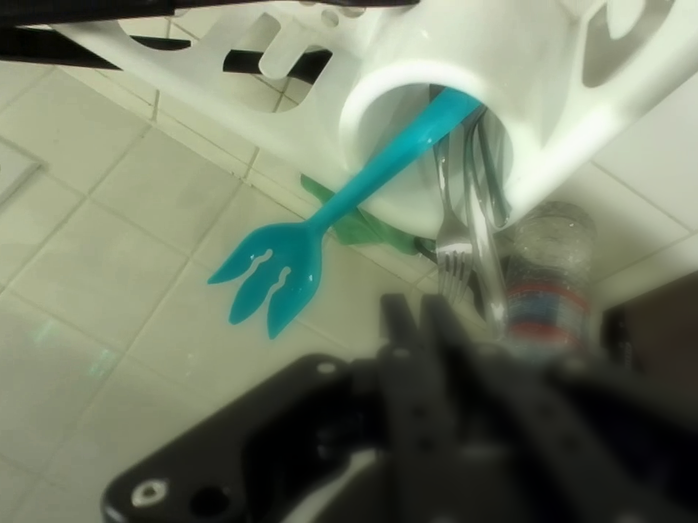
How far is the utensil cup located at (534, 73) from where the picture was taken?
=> 30 centimetres
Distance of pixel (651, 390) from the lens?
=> 11 centimetres
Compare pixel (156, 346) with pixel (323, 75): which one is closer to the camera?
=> pixel (323, 75)
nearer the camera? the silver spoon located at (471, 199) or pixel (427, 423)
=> pixel (427, 423)
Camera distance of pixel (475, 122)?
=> 35 centimetres
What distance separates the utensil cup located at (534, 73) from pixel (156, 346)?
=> 37 centimetres
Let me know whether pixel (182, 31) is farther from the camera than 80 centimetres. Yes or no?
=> no
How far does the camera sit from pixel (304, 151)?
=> 35 centimetres
